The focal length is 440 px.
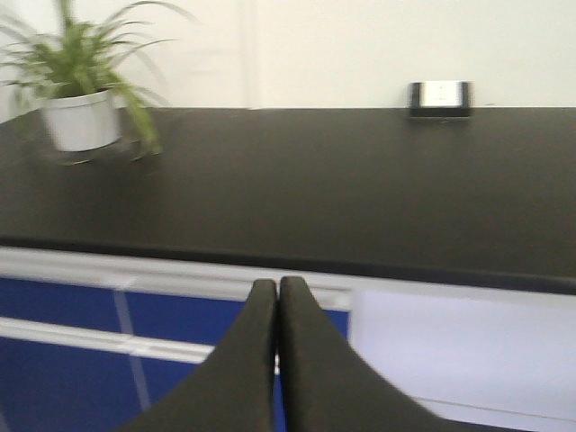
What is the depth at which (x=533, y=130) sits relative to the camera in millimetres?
960

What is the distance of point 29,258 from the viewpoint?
0.695 m

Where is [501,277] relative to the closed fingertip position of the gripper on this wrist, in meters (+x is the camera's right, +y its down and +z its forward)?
(0.272, 0.069, 0.416)

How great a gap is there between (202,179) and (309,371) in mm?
780

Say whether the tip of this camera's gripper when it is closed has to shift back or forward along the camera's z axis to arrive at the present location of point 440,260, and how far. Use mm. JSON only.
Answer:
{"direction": "forward", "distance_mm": 449}

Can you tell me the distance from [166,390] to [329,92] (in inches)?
32.80

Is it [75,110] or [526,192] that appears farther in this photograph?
[75,110]

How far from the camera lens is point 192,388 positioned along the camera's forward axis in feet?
0.224

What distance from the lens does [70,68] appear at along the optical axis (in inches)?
37.00

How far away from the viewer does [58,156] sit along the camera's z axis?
0.992 m

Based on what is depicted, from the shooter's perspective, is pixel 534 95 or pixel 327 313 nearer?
pixel 327 313

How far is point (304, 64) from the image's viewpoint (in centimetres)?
119.4

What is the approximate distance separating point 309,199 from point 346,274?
198 mm

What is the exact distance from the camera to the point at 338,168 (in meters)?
0.844

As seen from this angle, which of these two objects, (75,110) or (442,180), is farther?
(75,110)

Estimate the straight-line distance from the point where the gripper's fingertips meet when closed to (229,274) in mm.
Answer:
504

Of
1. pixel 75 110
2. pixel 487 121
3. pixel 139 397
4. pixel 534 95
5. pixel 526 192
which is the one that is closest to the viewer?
pixel 526 192

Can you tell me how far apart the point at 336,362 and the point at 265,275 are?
0.532 metres

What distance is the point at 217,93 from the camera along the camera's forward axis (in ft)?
4.185

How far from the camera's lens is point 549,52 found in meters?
1.049

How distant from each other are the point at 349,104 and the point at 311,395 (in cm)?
119.9

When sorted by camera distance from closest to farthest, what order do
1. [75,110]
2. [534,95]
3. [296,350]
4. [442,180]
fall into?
[296,350] → [442,180] → [75,110] → [534,95]

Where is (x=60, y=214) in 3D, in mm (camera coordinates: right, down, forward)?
(-361, 32, 742)

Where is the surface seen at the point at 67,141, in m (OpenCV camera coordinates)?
(-0.470, -0.121, 0.994)

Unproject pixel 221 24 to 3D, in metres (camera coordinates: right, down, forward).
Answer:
(-0.147, -0.460, 1.189)

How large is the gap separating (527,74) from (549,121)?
0.497ft

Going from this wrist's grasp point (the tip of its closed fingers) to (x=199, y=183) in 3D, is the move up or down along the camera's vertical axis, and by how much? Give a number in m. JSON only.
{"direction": "up", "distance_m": 0.053}
